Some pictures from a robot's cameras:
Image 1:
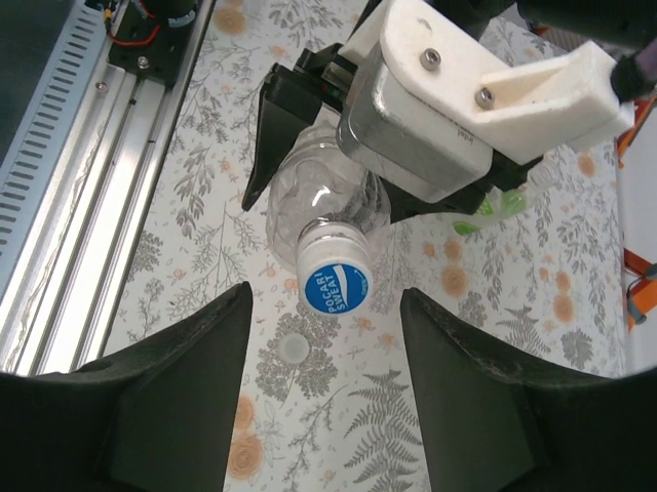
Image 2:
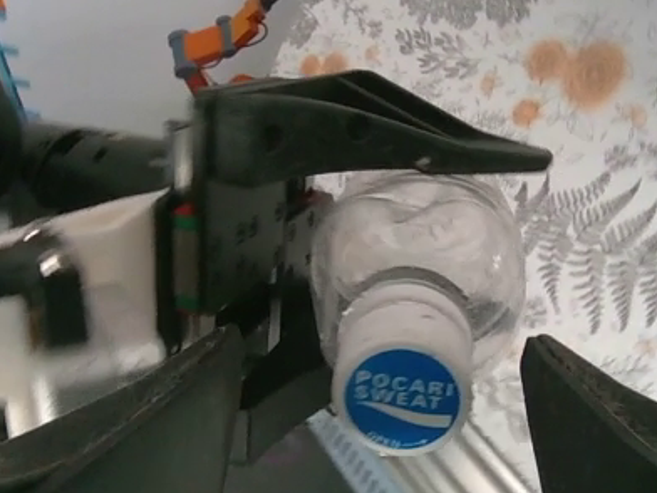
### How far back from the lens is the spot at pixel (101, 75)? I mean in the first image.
0.429 metres

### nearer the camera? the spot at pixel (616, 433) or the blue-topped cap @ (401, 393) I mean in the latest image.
the spot at pixel (616, 433)

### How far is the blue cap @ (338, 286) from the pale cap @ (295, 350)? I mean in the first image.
0.302 metres

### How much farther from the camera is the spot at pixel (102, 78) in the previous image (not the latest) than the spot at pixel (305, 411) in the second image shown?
0.218 metres

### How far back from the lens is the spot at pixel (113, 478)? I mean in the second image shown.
0.082 metres

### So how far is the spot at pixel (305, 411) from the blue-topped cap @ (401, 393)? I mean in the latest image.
0.084 metres

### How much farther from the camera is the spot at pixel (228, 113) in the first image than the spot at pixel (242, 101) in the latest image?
0.310 metres

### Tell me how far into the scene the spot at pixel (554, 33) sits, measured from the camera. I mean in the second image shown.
0.458 metres

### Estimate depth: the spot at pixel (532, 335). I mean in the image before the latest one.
0.558 metres

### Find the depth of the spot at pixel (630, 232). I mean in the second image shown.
0.401 metres

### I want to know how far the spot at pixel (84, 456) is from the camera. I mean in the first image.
0.054 metres

